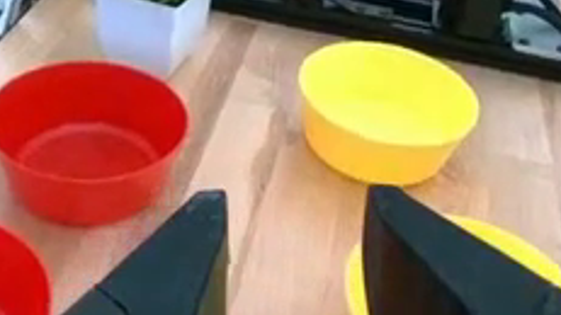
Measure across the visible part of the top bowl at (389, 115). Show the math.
Actual size ~ 11.0 cm
Opposite edges: (304, 107), (473, 121)
Size in pixels = sqrt((473 - 304)**2 + (121 - 107)**2) = 170 px
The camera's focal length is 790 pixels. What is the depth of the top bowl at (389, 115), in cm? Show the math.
Distance = focal length * actual size / size in pixels = 790 * 11.0 / 170 = 51.1 cm
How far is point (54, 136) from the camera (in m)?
0.52
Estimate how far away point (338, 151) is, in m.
0.50
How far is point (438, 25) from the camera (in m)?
0.65
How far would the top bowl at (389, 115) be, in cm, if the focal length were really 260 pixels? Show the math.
Distance = focal length * actual size / size in pixels = 260 * 11.0 / 170 = 16.8 cm
